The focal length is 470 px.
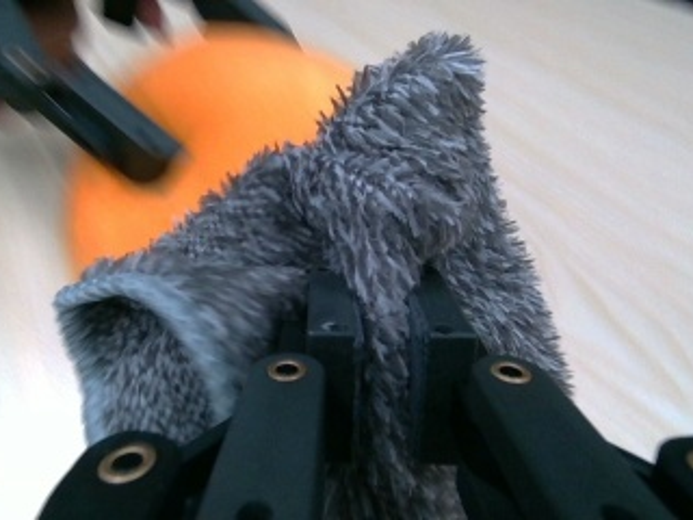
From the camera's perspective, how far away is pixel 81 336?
3.84 inches

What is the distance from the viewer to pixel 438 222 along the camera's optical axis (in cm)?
8.9

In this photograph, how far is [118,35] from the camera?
1.153 feet

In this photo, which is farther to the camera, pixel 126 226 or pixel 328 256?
pixel 126 226

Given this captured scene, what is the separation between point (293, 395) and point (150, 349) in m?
0.044

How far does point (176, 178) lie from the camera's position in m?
0.137

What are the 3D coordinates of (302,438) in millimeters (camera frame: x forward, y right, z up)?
(55, -5, -21)

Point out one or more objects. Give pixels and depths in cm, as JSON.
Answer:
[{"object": "grey fuzzy cloth", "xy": [375, 217], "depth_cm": 8.7}]

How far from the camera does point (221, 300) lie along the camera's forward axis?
0.086 m

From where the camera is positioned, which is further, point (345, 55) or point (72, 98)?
point (345, 55)

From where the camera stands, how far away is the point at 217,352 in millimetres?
82

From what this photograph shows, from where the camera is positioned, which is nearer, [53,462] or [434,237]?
[434,237]

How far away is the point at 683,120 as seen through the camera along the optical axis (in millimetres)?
311

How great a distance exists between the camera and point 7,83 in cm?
12.1

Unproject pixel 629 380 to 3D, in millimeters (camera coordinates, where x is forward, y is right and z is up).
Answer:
(188, 110, -47)

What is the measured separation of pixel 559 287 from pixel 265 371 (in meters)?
0.183

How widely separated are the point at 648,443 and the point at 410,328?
14.2cm

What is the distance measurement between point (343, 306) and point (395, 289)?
0.036 ft
